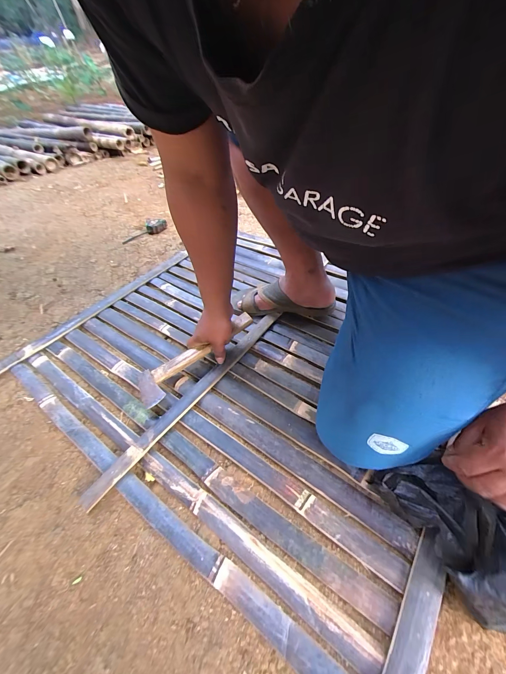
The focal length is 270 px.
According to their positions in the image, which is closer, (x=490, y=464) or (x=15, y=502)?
(x=490, y=464)

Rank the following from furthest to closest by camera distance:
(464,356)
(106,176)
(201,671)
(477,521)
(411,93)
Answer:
(106,176)
(477,521)
(201,671)
(464,356)
(411,93)

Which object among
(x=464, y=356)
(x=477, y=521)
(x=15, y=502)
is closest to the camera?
(x=464, y=356)

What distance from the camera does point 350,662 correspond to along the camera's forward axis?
0.310 meters

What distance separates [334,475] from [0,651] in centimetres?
47.4

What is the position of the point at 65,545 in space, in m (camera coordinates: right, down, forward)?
(-0.278, 0.309, 0.405)

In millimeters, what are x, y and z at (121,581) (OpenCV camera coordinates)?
(-179, 333, 372)

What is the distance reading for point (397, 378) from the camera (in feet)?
0.999

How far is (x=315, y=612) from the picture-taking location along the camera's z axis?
1.092 feet

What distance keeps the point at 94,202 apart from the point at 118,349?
113.3 centimetres

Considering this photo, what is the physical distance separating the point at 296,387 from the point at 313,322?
19.9 cm

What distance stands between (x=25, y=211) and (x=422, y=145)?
179.5 centimetres

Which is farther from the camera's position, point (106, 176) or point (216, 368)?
point (106, 176)

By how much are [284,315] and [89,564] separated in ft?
1.889

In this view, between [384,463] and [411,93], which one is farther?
[384,463]

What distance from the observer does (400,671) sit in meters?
0.293

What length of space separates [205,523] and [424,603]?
0.955 feet

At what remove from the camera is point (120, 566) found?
1.254 ft

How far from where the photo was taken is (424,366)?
0.950 feet

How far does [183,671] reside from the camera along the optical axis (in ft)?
1.037

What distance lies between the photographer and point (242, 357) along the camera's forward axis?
1.997 ft

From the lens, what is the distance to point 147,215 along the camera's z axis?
49.59 inches

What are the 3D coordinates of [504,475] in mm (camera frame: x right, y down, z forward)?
(259, 142, 280)
